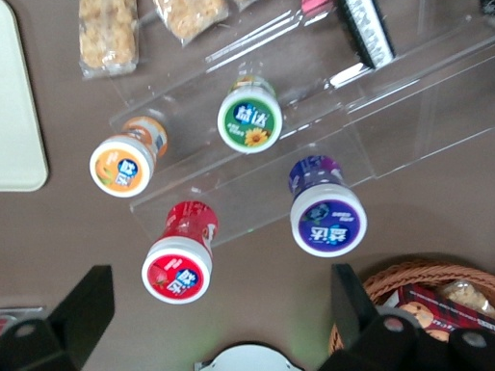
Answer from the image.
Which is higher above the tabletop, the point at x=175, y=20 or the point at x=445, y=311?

The point at x=445, y=311.

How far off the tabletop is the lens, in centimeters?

About 47.0 cm.

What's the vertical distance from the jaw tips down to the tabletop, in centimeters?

About 34.2 cm.

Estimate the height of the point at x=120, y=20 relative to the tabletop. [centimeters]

About 3.5 cm.

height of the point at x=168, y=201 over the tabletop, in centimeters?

About 14.5 cm.

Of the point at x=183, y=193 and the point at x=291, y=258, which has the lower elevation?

The point at x=291, y=258.

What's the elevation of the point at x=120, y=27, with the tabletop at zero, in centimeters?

About 4.5 cm.

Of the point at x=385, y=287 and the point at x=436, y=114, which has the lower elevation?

The point at x=436, y=114.

